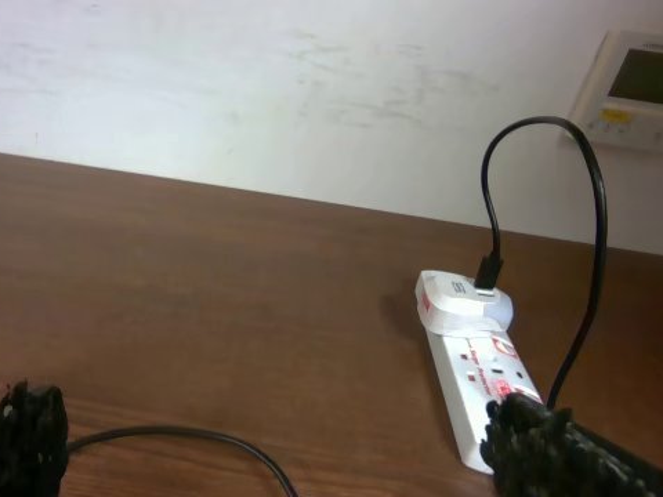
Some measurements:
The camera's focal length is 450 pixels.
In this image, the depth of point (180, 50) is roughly 0.527 m.
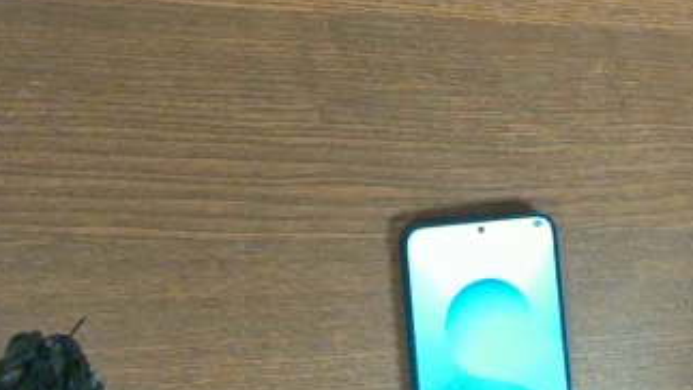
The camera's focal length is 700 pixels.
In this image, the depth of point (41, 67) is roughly 0.307 m.
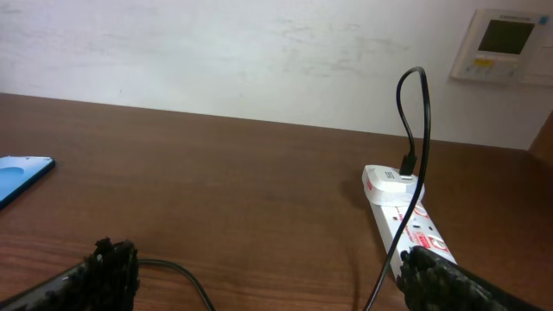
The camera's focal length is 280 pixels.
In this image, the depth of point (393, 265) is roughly 0.303 m.
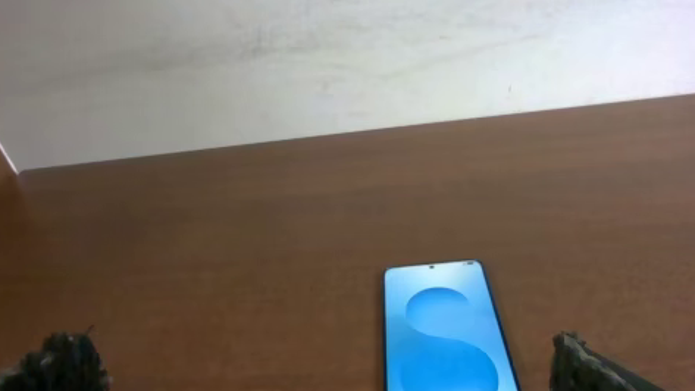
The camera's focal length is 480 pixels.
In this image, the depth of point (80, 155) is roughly 0.667 m.
